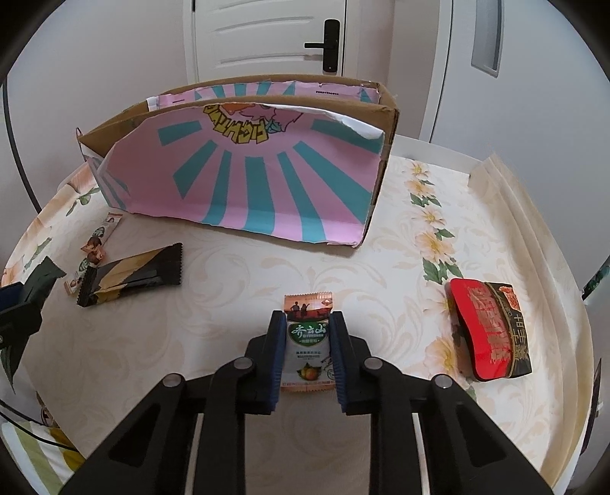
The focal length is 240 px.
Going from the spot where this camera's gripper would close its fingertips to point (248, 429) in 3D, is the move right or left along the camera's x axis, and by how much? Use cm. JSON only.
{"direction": "left", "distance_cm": 2.9}

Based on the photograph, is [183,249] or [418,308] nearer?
[418,308]

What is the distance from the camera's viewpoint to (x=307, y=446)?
8.4 centimetres

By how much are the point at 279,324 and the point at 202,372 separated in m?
0.05

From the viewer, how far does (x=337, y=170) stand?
12.6 centimetres

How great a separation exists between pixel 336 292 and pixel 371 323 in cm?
3.0

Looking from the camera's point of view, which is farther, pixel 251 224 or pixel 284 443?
pixel 251 224

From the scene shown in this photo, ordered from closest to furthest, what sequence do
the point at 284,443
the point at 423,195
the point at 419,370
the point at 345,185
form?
1. the point at 284,443
2. the point at 419,370
3. the point at 345,185
4. the point at 423,195

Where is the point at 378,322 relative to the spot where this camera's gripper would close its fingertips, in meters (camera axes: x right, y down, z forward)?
(0.042, 0.000, 0.001)

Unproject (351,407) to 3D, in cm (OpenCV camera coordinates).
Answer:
(1.5, 4.8, 6.4)

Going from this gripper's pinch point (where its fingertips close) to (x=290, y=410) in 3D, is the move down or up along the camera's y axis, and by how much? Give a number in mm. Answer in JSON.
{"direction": "down", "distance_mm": 36}

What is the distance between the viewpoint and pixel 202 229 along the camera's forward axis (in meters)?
0.18

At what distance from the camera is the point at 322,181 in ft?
0.44

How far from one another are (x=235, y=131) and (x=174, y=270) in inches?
3.92

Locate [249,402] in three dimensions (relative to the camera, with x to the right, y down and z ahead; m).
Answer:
(-0.018, 0.046, 0.064)

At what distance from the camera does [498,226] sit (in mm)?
190

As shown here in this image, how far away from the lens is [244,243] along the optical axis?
0.17 meters

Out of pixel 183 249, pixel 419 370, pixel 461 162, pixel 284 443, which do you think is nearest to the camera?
pixel 284 443

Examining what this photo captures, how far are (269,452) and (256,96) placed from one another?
0.594ft

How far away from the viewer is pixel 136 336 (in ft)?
0.38

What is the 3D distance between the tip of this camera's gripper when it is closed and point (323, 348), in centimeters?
2.2

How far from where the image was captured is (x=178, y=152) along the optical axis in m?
0.14

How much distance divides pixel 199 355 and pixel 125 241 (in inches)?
5.62

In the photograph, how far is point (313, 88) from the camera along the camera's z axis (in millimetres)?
216

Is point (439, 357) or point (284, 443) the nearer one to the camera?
point (284, 443)

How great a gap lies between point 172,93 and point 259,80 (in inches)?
5.93

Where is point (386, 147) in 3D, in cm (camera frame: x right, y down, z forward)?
(4.3, -6.0, 10.9)
